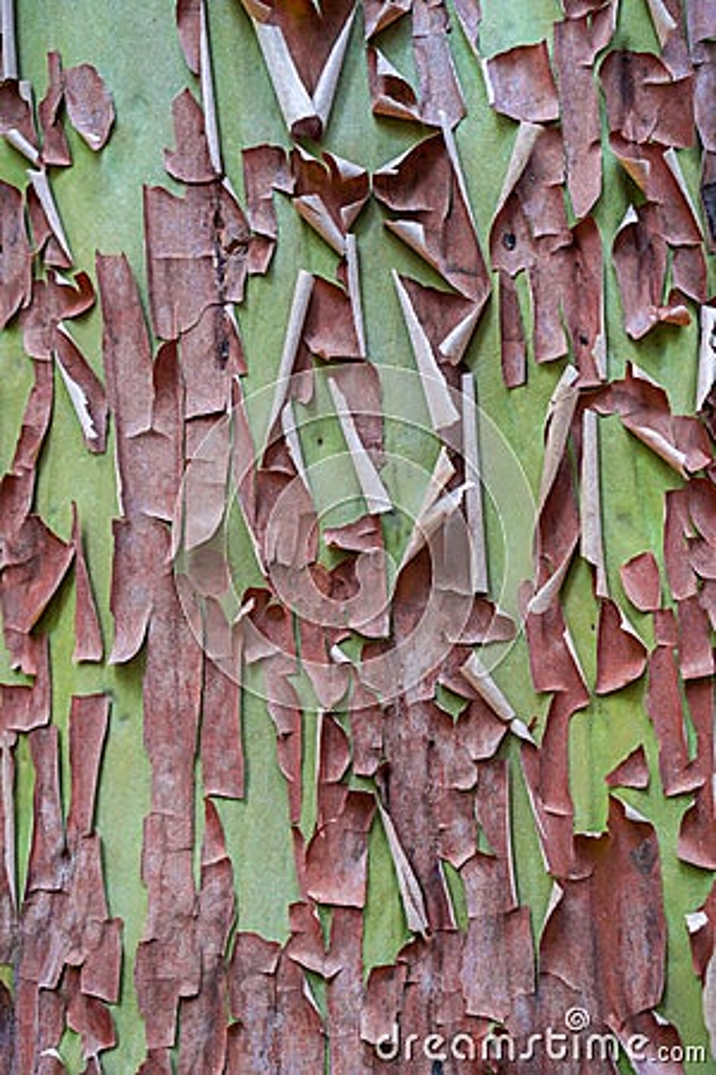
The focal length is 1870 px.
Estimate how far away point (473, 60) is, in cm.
57.6
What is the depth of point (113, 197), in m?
0.58
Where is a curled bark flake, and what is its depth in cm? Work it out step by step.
Location: (578, 111)
Edge pixels: (571, 20), (585, 216)
Size in pixels = sqrt((585 - 571)^2 + (216 - 20)^2) = 196 px
Real size ≈ 6.0 cm
Distance from the camera = focal length * real size / size in pixels = 1870 * 6.0 / 196 = 57.2 cm
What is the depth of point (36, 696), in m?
0.58
